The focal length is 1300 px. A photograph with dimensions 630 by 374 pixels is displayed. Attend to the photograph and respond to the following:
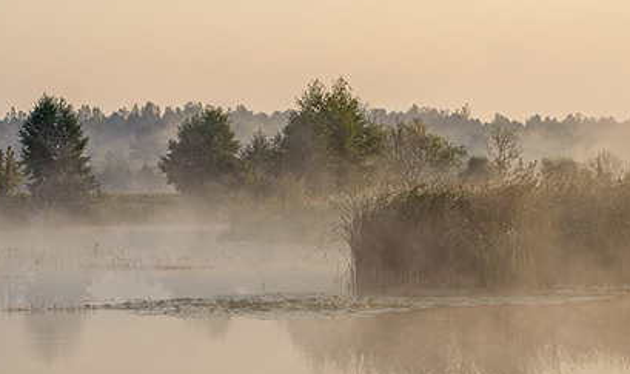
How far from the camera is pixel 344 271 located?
78.5 ft

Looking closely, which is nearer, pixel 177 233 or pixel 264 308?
pixel 264 308

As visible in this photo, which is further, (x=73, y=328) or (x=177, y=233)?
(x=177, y=233)

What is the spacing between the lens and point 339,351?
44.0 ft

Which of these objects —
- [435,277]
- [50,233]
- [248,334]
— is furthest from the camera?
[50,233]

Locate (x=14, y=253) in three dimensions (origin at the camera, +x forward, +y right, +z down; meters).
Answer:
(29.76, -6.79, 1.50)

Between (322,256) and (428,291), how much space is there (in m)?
10.3

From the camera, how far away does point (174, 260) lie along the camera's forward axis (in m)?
27.9

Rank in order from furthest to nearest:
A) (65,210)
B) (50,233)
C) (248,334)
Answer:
1. (65,210)
2. (50,233)
3. (248,334)

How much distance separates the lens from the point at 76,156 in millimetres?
52832

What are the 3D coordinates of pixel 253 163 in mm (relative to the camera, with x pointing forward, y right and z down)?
(54481, -2561, -964)

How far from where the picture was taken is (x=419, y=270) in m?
19.1

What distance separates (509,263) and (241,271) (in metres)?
7.15

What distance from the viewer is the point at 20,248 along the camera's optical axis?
3170 centimetres

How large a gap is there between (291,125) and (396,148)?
530 cm

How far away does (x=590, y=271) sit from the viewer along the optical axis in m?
19.9

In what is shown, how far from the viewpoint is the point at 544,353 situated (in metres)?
13.0

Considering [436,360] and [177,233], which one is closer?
[436,360]

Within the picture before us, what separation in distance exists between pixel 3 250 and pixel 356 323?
17.3m

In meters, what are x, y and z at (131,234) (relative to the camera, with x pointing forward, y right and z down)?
(40.47, -5.65, 1.47)

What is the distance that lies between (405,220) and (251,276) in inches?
198

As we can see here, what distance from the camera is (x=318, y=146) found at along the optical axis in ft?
159

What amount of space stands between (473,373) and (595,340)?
2426mm
